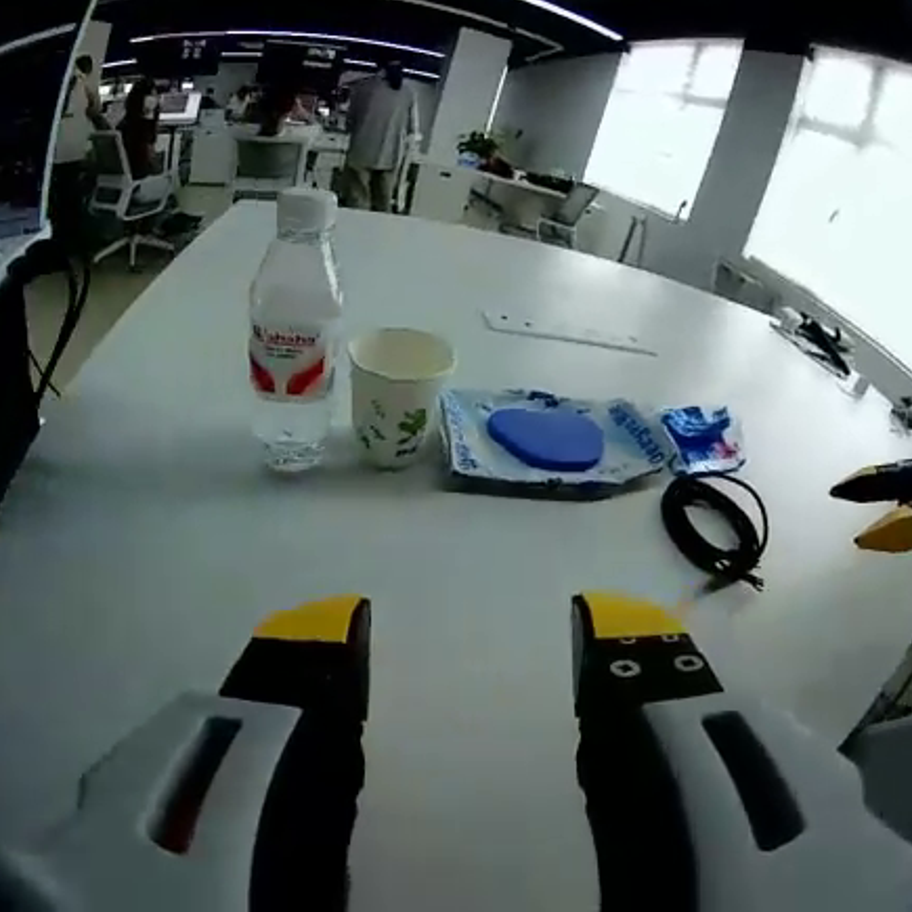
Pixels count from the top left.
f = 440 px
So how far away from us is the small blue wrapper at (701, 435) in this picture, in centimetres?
The depth of the small blue wrapper at (701, 435) is 43.1cm.
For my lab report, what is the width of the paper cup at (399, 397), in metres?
Width-wise, the paper cup at (399, 397) comes in at 0.055m.
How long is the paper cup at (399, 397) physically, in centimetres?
The true length of the paper cup at (399, 397), not its pixel size, is 9.6cm.
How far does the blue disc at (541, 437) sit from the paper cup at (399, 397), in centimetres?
The paper cup at (399, 397) and the blue disc at (541, 437) are 14.6cm apart.
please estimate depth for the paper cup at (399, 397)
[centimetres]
The z-distance from the camera to the paper cup at (399, 397) is 26.2cm.
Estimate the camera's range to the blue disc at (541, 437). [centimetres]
From the viewpoint of this photo, the blue disc at (541, 437) is 36.3cm away.
